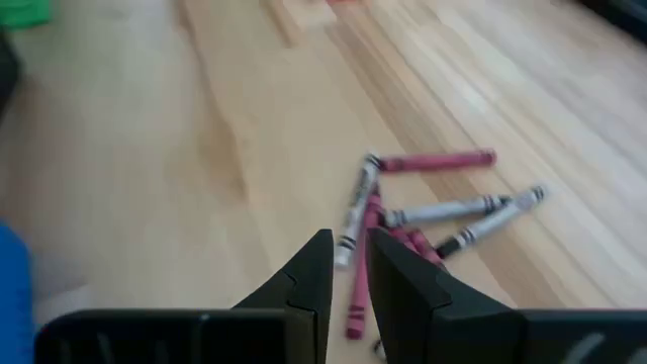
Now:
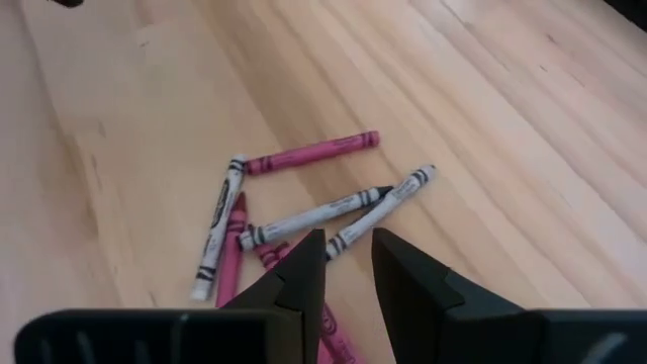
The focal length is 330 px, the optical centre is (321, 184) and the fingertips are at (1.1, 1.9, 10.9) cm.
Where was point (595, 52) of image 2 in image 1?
out of view
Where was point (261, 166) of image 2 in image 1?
[394, 163]
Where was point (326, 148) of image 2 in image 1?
[449, 157]
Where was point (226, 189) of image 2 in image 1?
[364, 177]
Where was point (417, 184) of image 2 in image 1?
[534, 198]
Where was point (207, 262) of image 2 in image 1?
[350, 233]
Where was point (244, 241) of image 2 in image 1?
[389, 218]
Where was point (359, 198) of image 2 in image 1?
[484, 202]
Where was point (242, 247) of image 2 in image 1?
[385, 223]
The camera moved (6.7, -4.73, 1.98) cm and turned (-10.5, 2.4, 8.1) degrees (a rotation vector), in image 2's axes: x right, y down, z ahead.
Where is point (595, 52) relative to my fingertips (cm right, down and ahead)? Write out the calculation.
Match in image 1: out of view, so can't triangulate
Estimated depth ~ 23.3 cm
Right of the camera ~ 19.6 cm
Down from the camera ~ -9.5 cm
Offset = (right, down, depth) - fingertips = (19.6, -9.5, 23.3) - (1.1, 1.9, 10.9) = (18.5, -11.4, 12.4) cm
Between the fingers? no
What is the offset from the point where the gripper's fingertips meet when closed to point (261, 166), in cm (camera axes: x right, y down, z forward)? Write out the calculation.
Match in image 1: (394, 163)
Lens distortion: small
With the camera's turn undone = (394, 163) rotated by (10.5, -2.4, -8.1) degrees = (374, 92)
Shift in x = 374 - 261 = 113 px
Pixels from centre = 374 - 321 = 53 px
Depth = (focal length * move right - pixels from centre * move ahead) / shift = (330 * 6.7 - 53 * 1.98) / 113 = (2211 - 104.94) / 113 = 2106.06 / 113 = 18.6 cm
Right of the camera = (x - centre x) * depth / focal length = (261 - 321) * 18.6 / 330 = -3.4 cm
Down from the camera = (y - centre y) * depth / focal length = (166 - 184) * 18.6 / 330 = -1.0 cm
Offset = (right, down, depth) - fingertips = (-3.4, -1.0, 18.6) - (1.1, 1.9, 10.9) = (-4.5, -2.9, 7.7) cm
Between the fingers? no
